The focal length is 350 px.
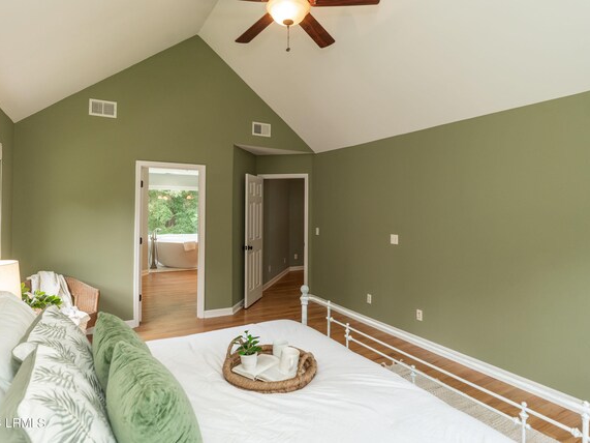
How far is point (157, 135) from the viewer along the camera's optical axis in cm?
442

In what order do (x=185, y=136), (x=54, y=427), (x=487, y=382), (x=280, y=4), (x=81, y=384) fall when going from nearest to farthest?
(x=54, y=427) → (x=81, y=384) → (x=280, y=4) → (x=487, y=382) → (x=185, y=136)

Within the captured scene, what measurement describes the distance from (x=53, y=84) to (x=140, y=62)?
3.70 feet

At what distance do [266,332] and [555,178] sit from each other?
2510 mm

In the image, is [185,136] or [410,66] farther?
[185,136]

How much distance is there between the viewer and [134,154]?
432cm

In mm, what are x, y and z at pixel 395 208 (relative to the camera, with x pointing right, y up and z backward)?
(1196, 155, -4225)

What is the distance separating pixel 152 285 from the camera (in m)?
6.74

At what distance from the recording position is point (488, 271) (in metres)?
3.25

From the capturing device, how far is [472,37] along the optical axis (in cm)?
269

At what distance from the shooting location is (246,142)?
4.97 m

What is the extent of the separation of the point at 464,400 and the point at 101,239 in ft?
13.2

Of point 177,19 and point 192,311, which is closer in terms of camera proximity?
point 177,19

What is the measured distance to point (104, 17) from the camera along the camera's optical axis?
9.34ft

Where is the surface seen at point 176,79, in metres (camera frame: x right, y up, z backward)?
(-1.51, 1.81, -4.50)

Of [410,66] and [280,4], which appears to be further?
[410,66]

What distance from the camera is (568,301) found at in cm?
270

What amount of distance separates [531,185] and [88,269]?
4.60m

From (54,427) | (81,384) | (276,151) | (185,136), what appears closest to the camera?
(54,427)

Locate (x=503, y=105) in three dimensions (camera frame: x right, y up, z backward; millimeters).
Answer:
(1797, 1002, -3050)

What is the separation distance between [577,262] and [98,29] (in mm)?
4234

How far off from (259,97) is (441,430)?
4.61 m

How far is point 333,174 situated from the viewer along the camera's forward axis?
17.1 feet
